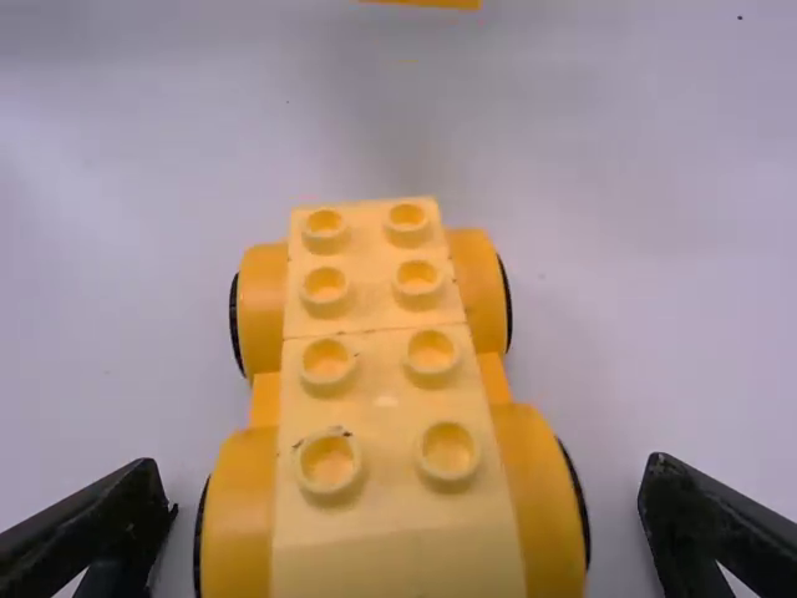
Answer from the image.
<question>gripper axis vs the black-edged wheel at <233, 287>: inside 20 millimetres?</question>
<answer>No</answer>
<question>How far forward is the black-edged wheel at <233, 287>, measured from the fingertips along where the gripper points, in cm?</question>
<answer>3.1 centimetres</answer>
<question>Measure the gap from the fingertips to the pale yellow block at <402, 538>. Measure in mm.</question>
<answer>32 millimetres</answer>
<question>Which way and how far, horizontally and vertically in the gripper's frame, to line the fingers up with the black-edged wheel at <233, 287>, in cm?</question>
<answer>3.9 centimetres to the left, 2.8 centimetres up</answer>
